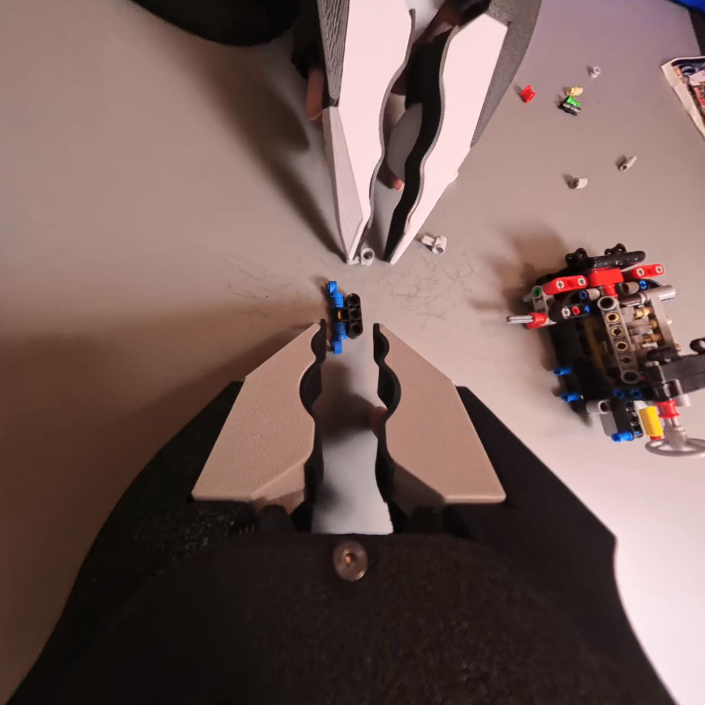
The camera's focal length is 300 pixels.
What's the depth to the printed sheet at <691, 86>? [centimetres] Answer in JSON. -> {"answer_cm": 27.7}
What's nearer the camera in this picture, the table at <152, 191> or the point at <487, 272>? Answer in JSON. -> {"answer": "table at <152, 191>"}
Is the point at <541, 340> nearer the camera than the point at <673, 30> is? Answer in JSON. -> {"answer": true}
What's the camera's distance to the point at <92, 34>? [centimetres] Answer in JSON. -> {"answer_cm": 16.1}
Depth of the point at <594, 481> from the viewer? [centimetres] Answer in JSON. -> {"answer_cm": 17.6}
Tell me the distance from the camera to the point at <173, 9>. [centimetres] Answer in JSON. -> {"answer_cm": 16.8}
